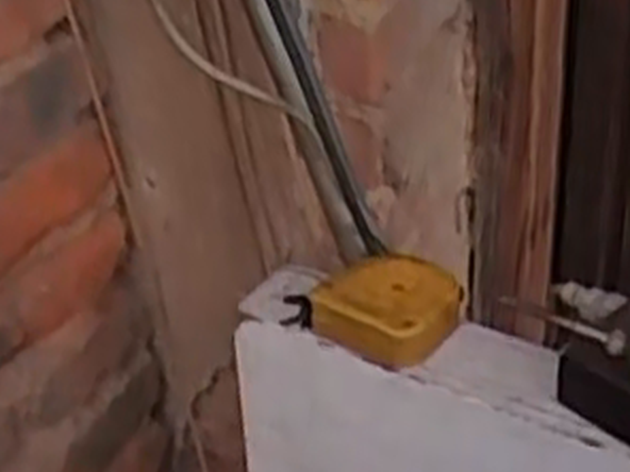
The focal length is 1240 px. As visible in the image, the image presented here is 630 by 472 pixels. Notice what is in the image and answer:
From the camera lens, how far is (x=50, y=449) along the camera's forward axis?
0.875m

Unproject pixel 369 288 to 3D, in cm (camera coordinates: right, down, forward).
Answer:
(3.1, 2.9, 69.4)

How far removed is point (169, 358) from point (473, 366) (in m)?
0.370

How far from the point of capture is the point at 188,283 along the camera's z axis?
93.1 centimetres

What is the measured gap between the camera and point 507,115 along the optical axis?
95.5 centimetres

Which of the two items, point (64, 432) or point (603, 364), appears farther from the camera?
point (64, 432)

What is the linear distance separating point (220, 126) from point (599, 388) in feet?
1.083

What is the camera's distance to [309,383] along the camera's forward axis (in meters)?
0.732

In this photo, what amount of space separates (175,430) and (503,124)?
1.196ft

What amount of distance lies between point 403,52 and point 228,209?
16.6 cm

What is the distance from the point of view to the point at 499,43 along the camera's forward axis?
91.9 cm

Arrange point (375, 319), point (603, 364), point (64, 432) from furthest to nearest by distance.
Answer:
point (64, 432), point (375, 319), point (603, 364)

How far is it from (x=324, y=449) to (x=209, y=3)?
291 millimetres

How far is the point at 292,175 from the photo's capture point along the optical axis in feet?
2.682

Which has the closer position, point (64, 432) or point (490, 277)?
point (64, 432)

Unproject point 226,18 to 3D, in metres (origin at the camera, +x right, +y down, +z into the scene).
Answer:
(-0.056, -0.140, 0.799)

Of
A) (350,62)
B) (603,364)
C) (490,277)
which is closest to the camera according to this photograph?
(603,364)

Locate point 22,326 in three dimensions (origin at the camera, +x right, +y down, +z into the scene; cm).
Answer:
(-19.0, 5.9, 82.7)

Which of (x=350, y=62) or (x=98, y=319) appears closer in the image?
(x=350, y=62)

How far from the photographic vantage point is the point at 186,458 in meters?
1.052

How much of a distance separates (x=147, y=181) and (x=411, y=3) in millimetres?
224

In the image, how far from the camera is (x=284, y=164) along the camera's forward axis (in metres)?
0.820

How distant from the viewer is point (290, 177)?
82.3 centimetres
